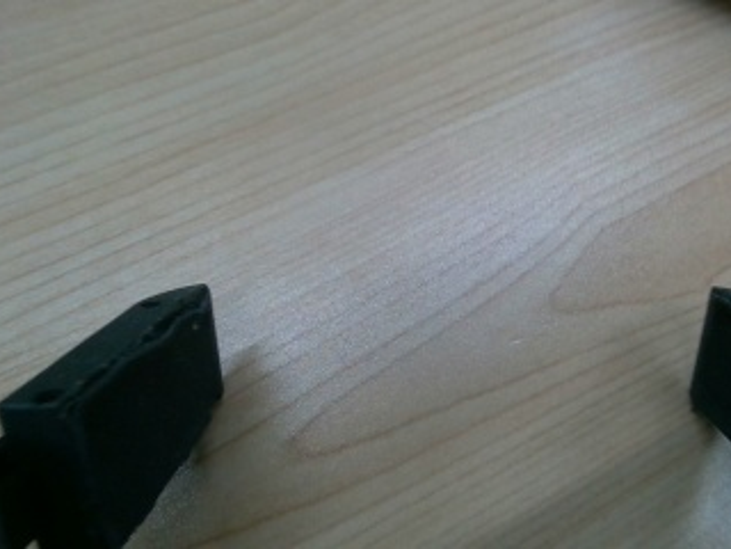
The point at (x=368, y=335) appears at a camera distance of 10.2 cm.
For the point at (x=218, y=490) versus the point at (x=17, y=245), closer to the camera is the point at (x=218, y=490).
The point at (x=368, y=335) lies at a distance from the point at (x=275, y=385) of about 2.1 cm.
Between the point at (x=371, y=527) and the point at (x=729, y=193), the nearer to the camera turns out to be the point at (x=371, y=527).
